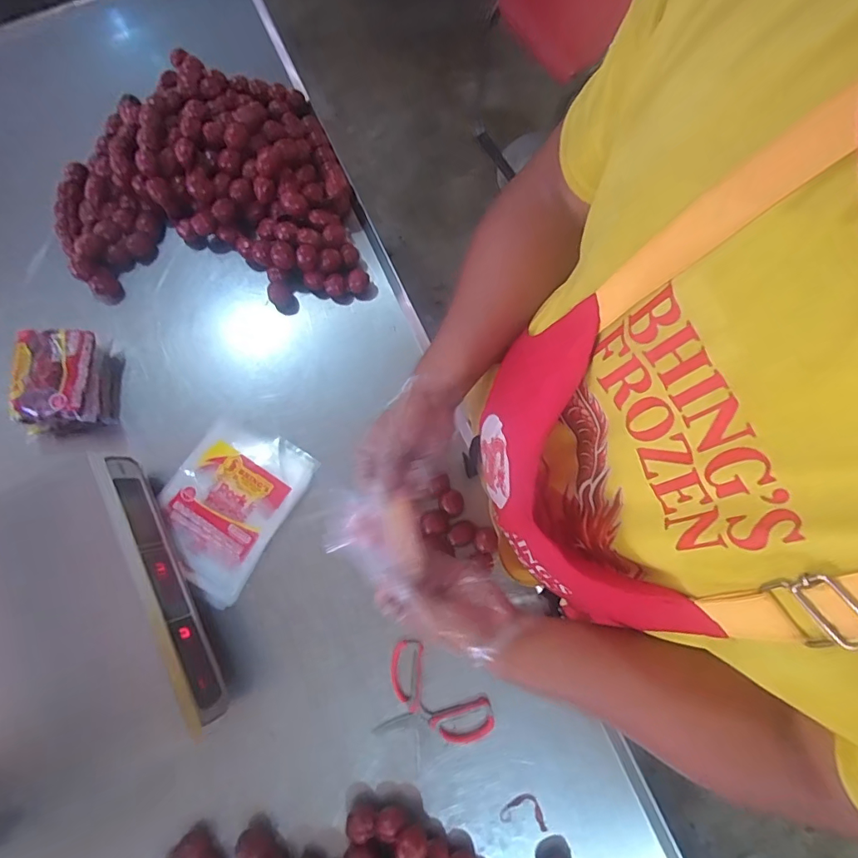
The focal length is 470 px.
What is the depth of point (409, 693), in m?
0.57
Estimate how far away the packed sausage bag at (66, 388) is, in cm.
65.4
